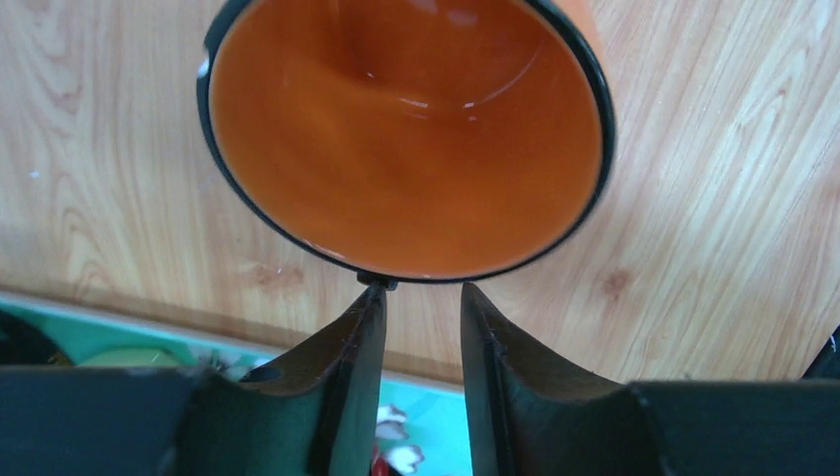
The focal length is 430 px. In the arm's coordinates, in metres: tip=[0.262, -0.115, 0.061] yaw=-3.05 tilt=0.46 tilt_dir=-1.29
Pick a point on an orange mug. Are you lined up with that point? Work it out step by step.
Orange mug: pixel (409, 116)
Spot straight below the gripper: (434, 228)
Error right in the image ~ -0.010 m
Error up in the image ~ 0.053 m
Image right, in the arm's axes = (cos(yaw), sin(yaw)) = (cos(-3.05), sin(-3.05)) = (-0.996, -0.091)
Image up, in the arm's axes = (-sin(yaw), cos(yaw)) = (0.091, -0.996)
Move = error right * image right + error up * image up = -0.010 * (-0.996, -0.091) + 0.053 * (0.091, -0.996) = (0.015, -0.052) m
Goal = tip + move = (0.262, -0.115) + (0.015, -0.052) = (0.277, -0.167) m
Length of the move = sqrt(0.015**2 + (-0.052)**2) = 0.054 m
Lined up (within 0.02 m)? 0.054 >= 0.02, so no
